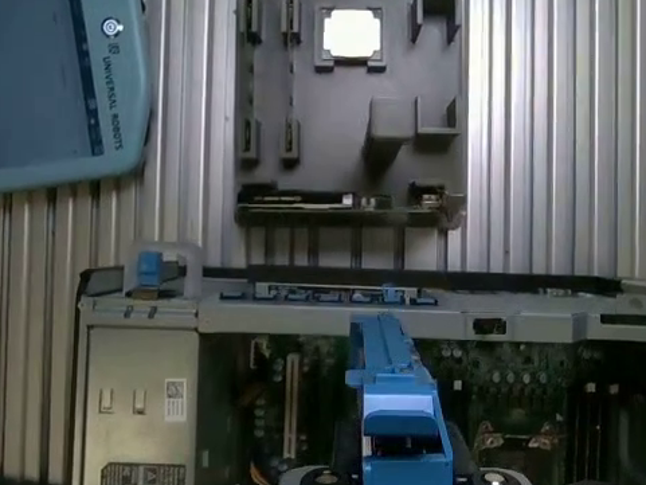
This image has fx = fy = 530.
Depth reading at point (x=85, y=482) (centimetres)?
Looking through the camera, point (x=85, y=482) is about 32.5 cm away.
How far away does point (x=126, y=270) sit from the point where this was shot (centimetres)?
Point (x=126, y=270) has a depth from the camera of 34.6 cm.
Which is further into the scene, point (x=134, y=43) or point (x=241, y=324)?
Between point (x=134, y=43) and point (x=241, y=324), the one lying at greater depth is point (x=134, y=43).
